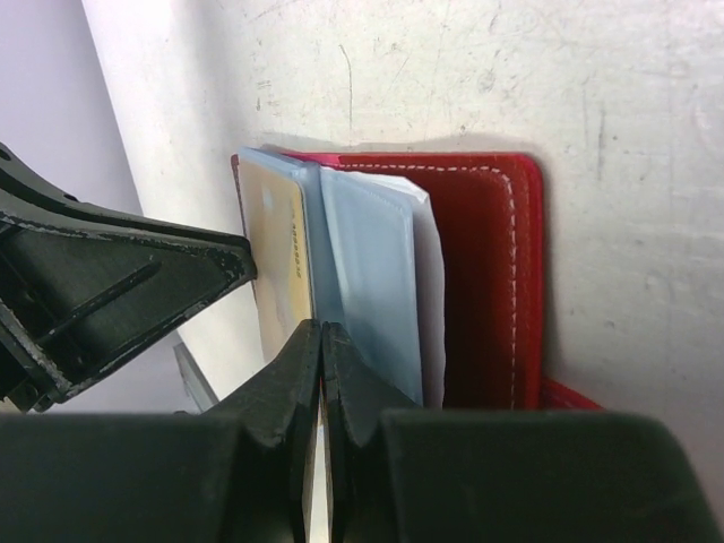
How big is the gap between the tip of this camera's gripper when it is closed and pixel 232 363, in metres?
0.253

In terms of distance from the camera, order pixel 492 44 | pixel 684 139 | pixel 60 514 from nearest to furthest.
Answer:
pixel 60 514, pixel 684 139, pixel 492 44

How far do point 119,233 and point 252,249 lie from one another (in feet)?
0.164

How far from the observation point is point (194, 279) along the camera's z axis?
0.185m

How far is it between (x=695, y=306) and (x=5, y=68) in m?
0.697

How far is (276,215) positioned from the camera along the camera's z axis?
160mm

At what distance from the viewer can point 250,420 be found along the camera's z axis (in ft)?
0.244

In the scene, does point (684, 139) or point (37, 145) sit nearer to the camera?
point (684, 139)

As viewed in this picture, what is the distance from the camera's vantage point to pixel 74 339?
177 millimetres

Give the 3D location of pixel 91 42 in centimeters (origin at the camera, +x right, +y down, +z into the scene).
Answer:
(-32.9, -27.8, 56.9)

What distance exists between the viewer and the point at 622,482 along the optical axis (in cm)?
3.2

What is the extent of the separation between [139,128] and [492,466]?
475mm

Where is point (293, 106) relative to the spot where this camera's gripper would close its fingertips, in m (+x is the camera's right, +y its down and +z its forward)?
(-0.009, -0.069, 0.003)

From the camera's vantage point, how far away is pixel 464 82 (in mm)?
90

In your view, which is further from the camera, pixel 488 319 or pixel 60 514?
pixel 488 319

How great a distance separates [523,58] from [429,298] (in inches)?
1.79

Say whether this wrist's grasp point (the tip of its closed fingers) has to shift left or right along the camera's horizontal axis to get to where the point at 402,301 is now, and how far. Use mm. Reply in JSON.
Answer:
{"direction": "right", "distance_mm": 21}

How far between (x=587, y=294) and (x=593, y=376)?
0.048 feet

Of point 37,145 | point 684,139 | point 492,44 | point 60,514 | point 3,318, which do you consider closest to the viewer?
point 60,514

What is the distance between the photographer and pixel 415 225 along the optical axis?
9.5cm

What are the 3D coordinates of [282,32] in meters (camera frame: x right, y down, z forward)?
(-0.024, -0.071, 0.144)

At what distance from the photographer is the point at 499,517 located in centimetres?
3.0

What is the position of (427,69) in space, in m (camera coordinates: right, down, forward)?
(0.013, -0.040, 0.098)

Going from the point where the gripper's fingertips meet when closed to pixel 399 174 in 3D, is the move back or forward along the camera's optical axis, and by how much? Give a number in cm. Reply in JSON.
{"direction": "back", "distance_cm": 3.9}

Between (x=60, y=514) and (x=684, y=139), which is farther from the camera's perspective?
(x=684, y=139)

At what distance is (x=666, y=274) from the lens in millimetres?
69
